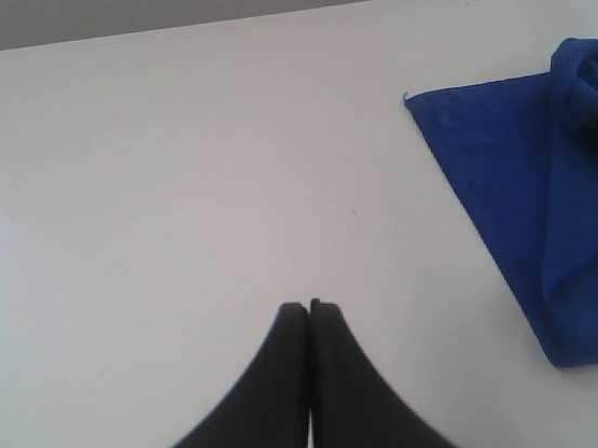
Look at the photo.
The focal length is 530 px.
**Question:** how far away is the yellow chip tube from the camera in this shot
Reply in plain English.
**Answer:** I can't spot any yellow chip tube.

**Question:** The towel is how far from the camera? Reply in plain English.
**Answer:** The camera is 449 mm from the towel.

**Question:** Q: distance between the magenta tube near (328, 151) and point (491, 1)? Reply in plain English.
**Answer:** I don't see the magenta tube anywhere in the frame.

